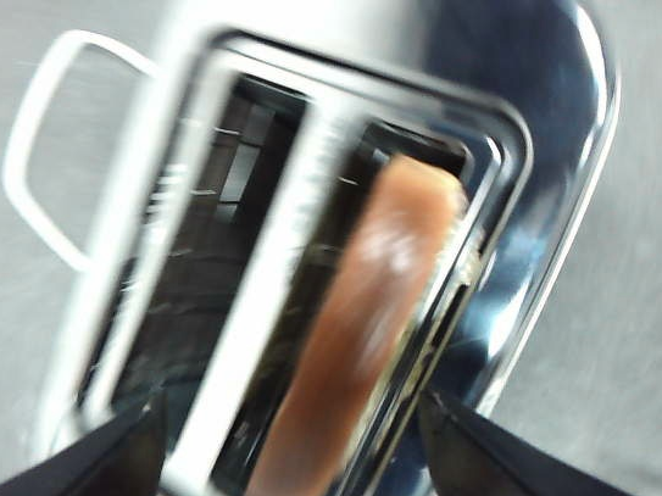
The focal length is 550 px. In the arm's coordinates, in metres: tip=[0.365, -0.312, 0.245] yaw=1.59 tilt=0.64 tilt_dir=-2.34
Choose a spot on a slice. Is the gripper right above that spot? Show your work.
Slice: at (365, 329)
Going straight down, the gripper lands at: (314, 400)
Offset right in the image ≈ 0.014 m
Offset up in the image ≈ 0.018 m
Image right, in the arm's axes = (cos(yaw), sin(yaw)) = (cos(1.59), sin(1.59)) = (-0.019, 1.000)
Image up, in the arm's axes = (-sin(yaw), cos(yaw)) = (-1.000, -0.019)
Move = offset right × image right + offset up × image up = 0.014 × (-0.019, 1.000) + 0.018 × (-1.000, -0.019) = (-0.018, 0.014) m
Target = tip + move = (0.365, -0.312) + (-0.018, 0.014) = (0.347, -0.298) m
Length of the move = √((-0.018)² + 0.014²) = 0.023 m
Lined up (within 0.02 m)? 0.023 ≥ 0.02, so no
